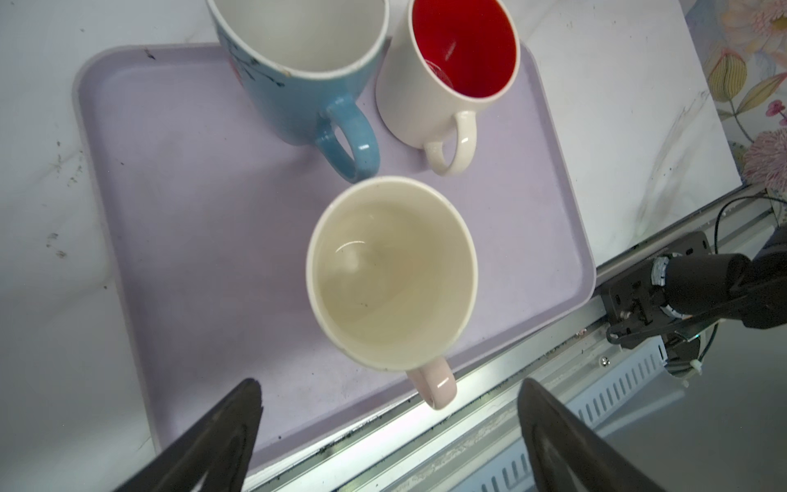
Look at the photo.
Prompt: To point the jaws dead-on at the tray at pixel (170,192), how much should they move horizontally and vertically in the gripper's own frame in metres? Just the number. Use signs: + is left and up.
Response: [+0.146, +0.031]

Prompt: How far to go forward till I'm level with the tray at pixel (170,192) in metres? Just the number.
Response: 0.121

